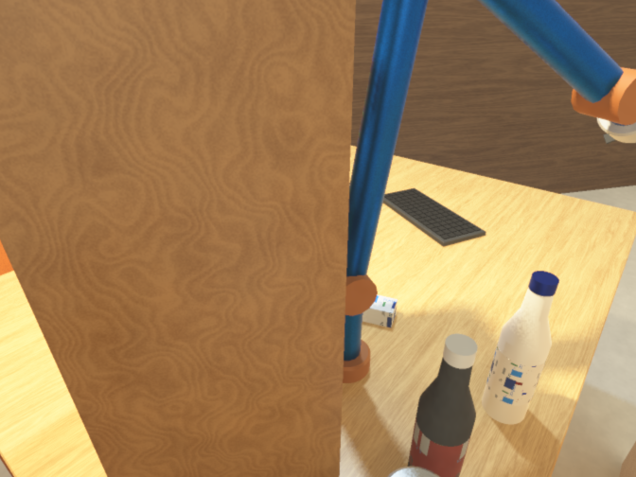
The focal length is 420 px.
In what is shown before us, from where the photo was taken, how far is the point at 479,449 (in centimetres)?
56.1

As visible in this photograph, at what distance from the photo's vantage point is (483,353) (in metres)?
0.711

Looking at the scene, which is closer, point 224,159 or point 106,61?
point 106,61

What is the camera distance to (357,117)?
2811mm

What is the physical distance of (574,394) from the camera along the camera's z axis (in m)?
0.638

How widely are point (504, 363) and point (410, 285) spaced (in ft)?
1.103

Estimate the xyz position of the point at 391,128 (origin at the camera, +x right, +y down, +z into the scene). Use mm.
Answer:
(84, -126, 486)

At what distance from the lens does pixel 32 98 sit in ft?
0.812

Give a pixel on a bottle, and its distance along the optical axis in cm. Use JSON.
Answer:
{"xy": [446, 414], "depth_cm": 42.7}

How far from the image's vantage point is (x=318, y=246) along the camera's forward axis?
34.3cm

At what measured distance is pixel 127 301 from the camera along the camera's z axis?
32.7 centimetres

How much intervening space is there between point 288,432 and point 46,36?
1.322 feet

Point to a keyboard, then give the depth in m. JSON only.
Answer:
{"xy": [432, 217], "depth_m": 1.109}

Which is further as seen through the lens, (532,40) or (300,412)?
(532,40)

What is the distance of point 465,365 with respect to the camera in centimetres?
40.2

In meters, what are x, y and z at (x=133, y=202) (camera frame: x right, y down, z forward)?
(-0.126, -0.025, 0.291)

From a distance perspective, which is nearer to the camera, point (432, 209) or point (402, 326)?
point (402, 326)

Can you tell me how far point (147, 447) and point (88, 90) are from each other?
0.335 meters

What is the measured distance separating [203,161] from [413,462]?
1.371 ft
